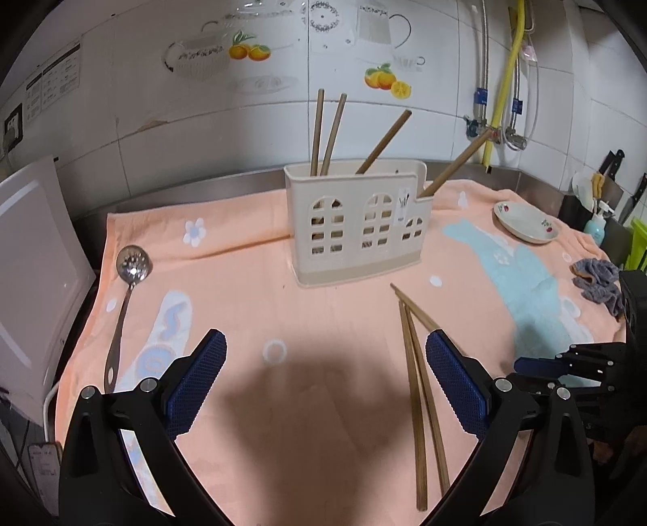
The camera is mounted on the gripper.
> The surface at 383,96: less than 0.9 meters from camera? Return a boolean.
True
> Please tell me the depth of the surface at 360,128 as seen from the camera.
0.396 meters
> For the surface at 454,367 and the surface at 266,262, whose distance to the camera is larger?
The surface at 266,262
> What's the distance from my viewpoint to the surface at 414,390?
0.200 meters
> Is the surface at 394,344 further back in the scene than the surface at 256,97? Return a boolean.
False
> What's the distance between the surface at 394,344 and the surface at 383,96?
0.406 meters
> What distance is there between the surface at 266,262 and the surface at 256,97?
0.262 meters
